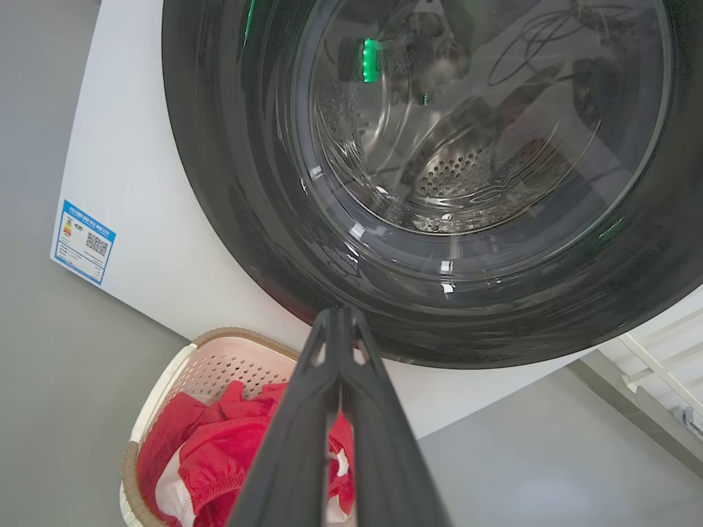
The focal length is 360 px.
the perforated steel drum near column 460, row 172 depth estimate	336mm.
point column 287, row 109 depth value	291mm.
point column 253, row 118/point column 166, row 480 closer to camera	Point column 253, row 118.
point column 538, row 340 z distance from camera	346mm.
